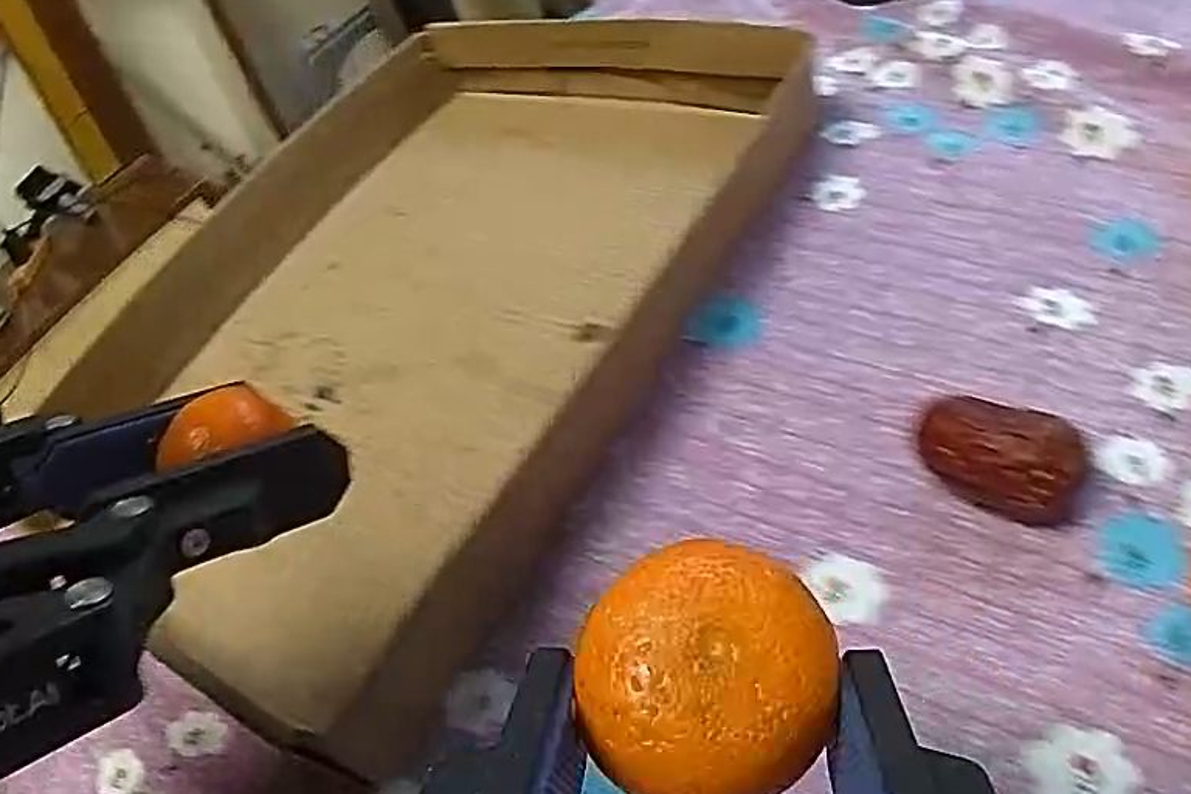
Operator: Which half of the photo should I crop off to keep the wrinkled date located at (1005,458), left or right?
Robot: left
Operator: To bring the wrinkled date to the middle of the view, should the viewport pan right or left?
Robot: right
